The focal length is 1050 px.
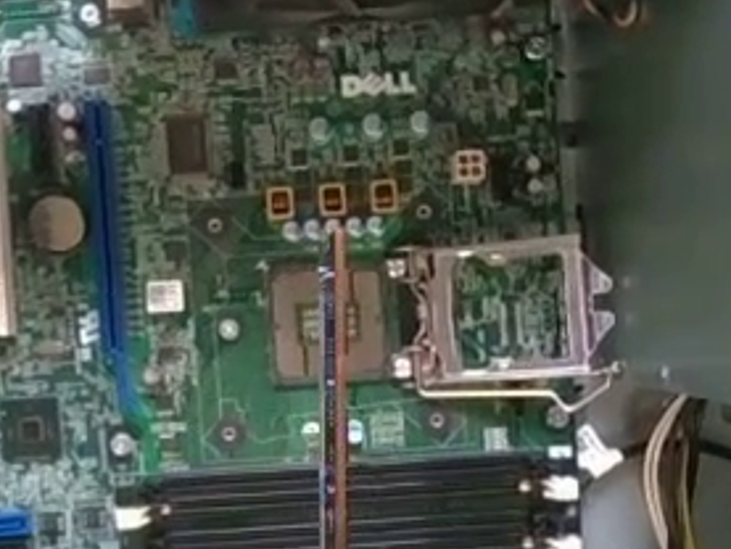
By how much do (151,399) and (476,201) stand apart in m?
0.136

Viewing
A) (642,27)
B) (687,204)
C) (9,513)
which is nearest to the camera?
(687,204)

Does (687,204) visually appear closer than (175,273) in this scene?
Yes

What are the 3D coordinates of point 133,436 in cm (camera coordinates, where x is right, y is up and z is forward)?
(-8.4, -5.9, 36.8)

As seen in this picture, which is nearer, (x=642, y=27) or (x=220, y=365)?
(x=642, y=27)

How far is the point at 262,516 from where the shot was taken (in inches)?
14.45

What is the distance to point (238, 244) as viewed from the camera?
1.227 feet

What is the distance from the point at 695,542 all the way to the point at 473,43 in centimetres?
19.9

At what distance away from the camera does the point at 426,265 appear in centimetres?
37.4

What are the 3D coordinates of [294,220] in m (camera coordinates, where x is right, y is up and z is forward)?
(-0.026, 0.019, 0.375)

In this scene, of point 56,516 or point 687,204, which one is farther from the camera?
point 56,516

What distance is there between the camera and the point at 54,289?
36.8cm

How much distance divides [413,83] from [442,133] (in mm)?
21

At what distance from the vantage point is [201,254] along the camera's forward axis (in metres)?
0.373

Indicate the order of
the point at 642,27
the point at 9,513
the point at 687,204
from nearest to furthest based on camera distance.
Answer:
the point at 687,204, the point at 642,27, the point at 9,513

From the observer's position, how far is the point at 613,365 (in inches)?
14.10

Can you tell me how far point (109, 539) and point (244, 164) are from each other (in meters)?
0.144

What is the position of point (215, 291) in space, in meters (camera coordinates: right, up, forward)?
(-0.054, -0.006, 0.373)

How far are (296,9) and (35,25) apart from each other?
0.383 ft

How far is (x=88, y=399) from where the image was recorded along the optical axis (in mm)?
368

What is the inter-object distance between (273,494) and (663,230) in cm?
15.9

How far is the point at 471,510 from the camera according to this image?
373 mm

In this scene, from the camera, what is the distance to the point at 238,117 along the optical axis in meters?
0.376
